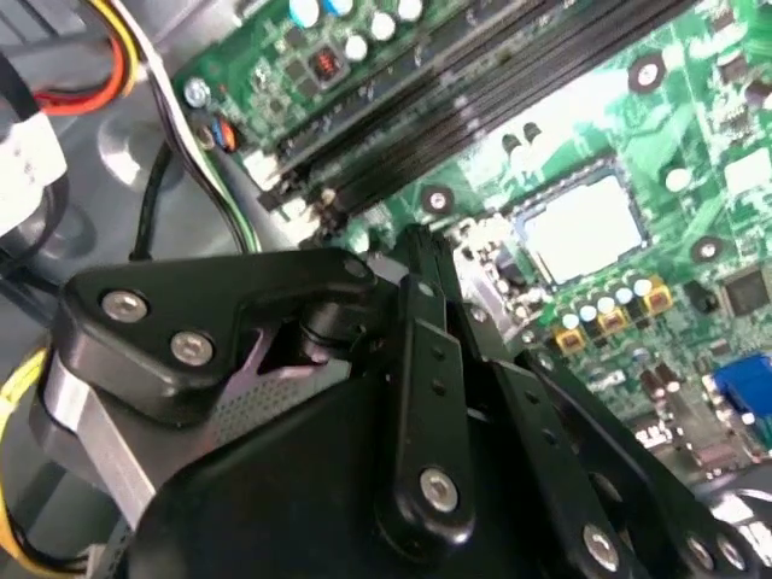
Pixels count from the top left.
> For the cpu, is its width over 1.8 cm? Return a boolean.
true
